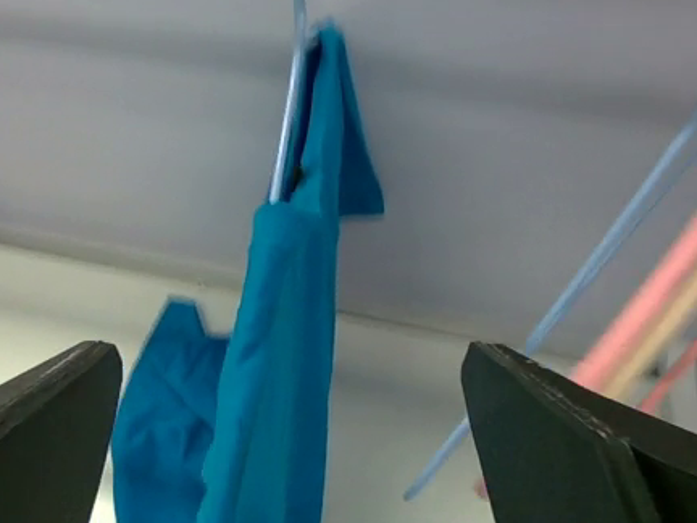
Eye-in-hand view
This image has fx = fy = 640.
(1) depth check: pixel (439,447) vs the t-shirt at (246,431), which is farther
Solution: Pixel (439,447).
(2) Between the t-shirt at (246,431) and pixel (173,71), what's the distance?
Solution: 38.0 cm.
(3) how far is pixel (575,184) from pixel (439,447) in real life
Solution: 27.6 cm.
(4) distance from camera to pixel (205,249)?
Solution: 73.3 cm.
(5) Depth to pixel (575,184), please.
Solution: 57.5 cm.
